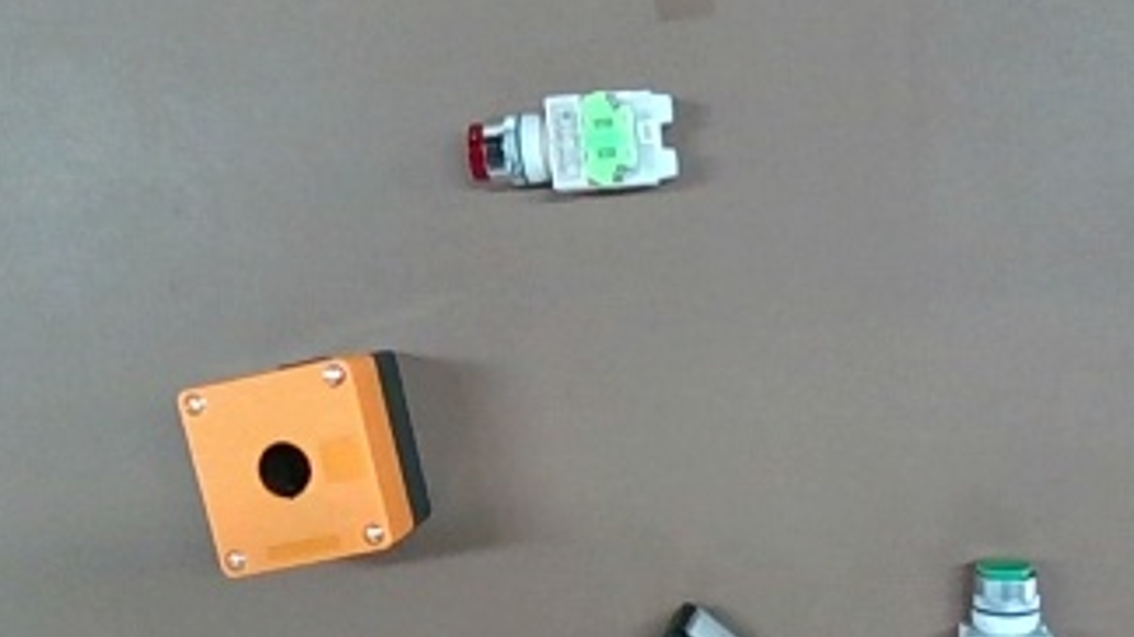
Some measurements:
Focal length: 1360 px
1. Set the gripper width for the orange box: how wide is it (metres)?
0.087 m
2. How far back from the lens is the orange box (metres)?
0.527 m
